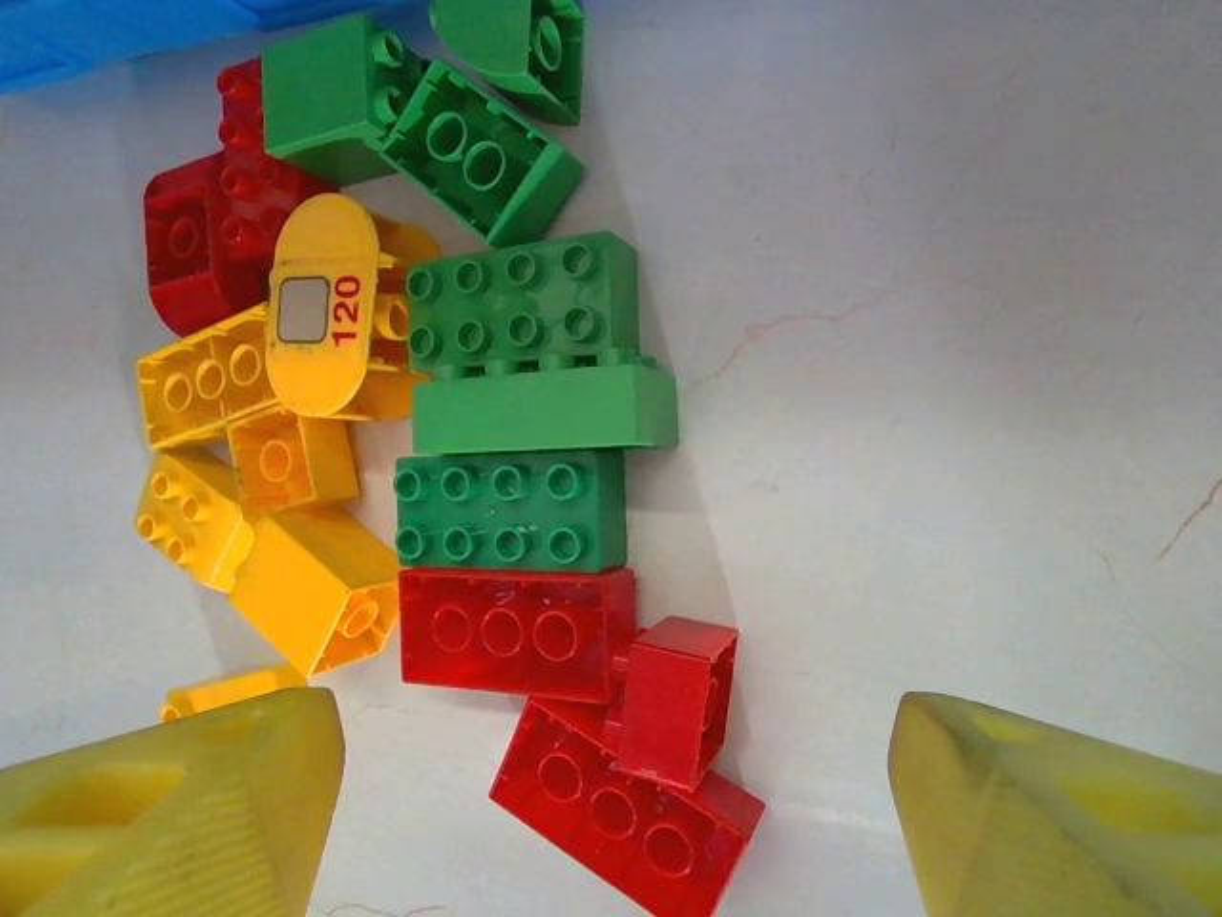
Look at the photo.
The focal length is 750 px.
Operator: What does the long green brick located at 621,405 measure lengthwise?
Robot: 6.9 cm.
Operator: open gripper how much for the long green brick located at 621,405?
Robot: 1.8 cm.
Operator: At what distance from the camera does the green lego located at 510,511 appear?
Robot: 20.0 cm.
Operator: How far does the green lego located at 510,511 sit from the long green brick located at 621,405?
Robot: 4.6 cm.
